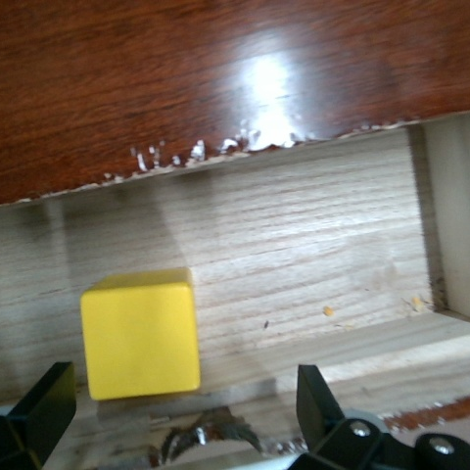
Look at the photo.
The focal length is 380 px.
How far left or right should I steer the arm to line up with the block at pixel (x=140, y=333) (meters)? left: 0.022
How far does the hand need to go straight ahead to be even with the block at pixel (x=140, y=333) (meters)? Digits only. 0.005
